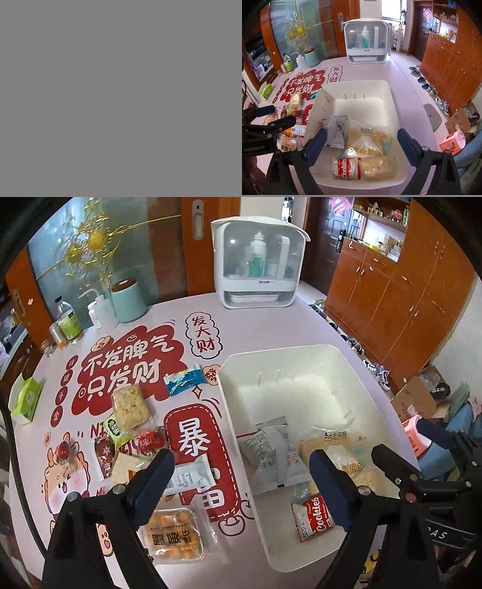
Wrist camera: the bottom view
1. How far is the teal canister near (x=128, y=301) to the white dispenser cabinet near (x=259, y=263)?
The teal canister near (x=128, y=301) and the white dispenser cabinet near (x=259, y=263) sit about 40.8 centimetres from each other.
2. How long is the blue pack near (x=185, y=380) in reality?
Taking its longest dimension, the blue pack near (x=185, y=380) measures about 7.8 centimetres.
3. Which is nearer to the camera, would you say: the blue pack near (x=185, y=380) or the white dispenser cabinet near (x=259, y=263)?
Of the blue pack near (x=185, y=380) and the white dispenser cabinet near (x=259, y=263), the shallower in depth is the blue pack.
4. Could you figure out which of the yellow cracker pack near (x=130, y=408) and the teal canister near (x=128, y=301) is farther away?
Between the yellow cracker pack near (x=130, y=408) and the teal canister near (x=128, y=301), the one lying at greater depth is the teal canister.
